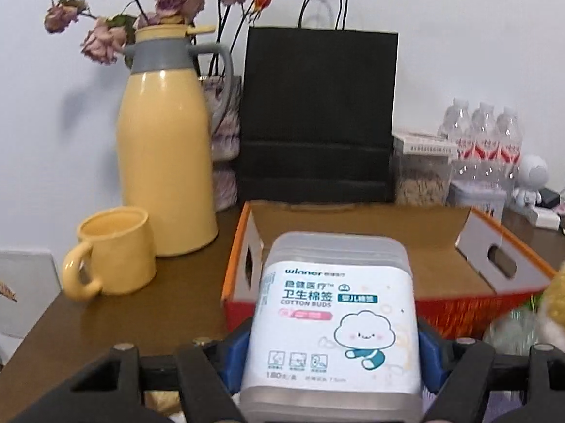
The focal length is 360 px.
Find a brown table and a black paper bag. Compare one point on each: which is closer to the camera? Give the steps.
Brown table: pixel (139, 316), depth ≈ 34.5 cm
Black paper bag: pixel (319, 113), depth ≈ 57.2 cm
Comparison: 34.5 < 57.2
Answer: brown table
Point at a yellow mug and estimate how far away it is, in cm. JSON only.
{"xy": [110, 253], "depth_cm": 35.4}
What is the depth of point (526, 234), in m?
0.626
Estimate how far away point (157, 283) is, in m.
0.408
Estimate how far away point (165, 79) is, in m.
0.395
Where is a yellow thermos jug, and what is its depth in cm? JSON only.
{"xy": [164, 142], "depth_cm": 41.2}
